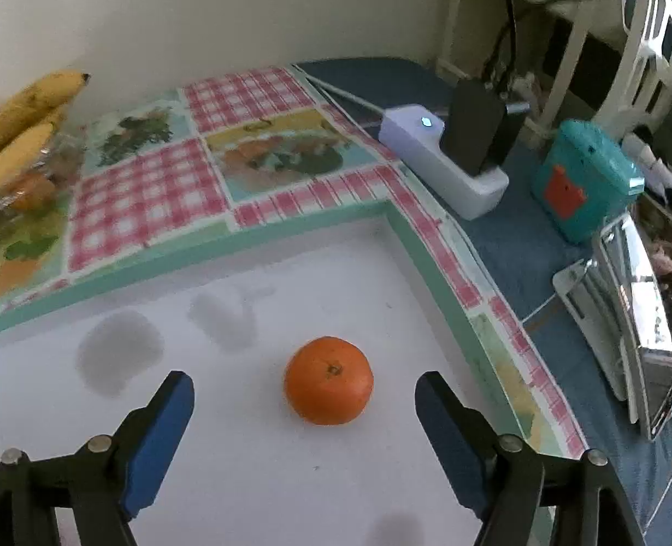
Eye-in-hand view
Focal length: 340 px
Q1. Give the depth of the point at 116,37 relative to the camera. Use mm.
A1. It's 240mm away.

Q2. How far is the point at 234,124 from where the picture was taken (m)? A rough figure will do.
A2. Maybe 0.28m.

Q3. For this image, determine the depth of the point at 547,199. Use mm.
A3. Estimated at 251mm.

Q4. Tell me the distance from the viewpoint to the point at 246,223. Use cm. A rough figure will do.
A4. Somewhere near 20cm.

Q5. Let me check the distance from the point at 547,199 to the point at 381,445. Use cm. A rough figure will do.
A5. Around 25cm, point to point.

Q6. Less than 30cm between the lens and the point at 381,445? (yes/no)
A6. yes

